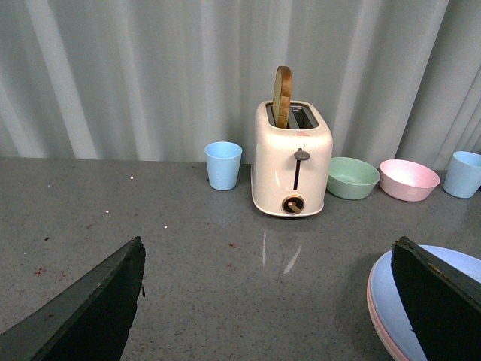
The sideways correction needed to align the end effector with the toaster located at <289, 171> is 7.4 cm right.
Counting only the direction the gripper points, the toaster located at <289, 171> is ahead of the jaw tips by 36.3 cm.
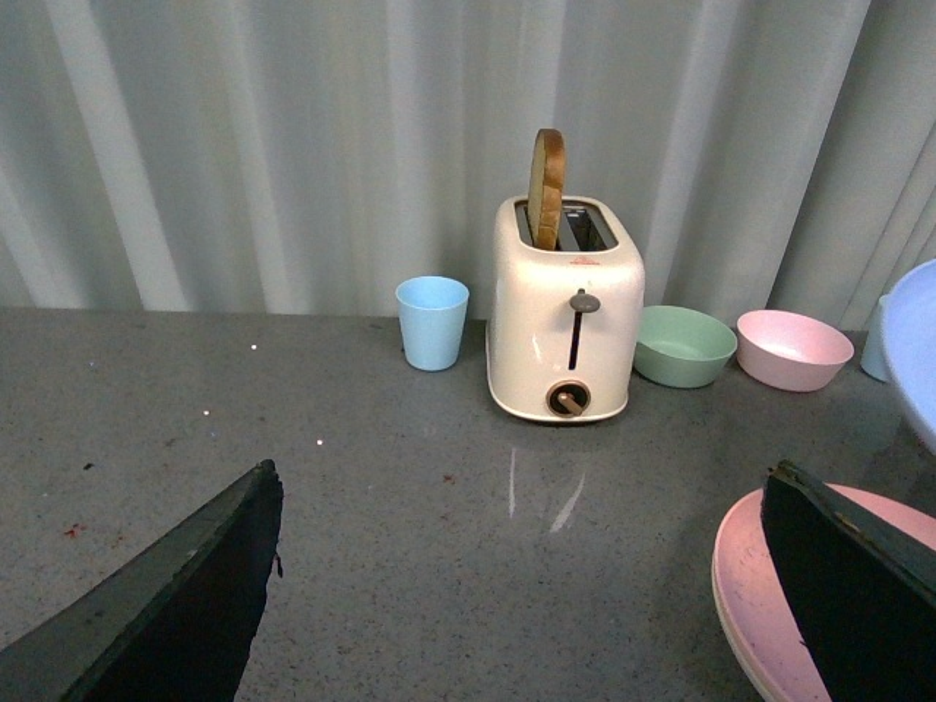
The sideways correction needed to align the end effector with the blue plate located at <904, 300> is 27.6 cm right.
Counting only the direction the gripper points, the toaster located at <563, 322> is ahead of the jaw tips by 36.1 cm.
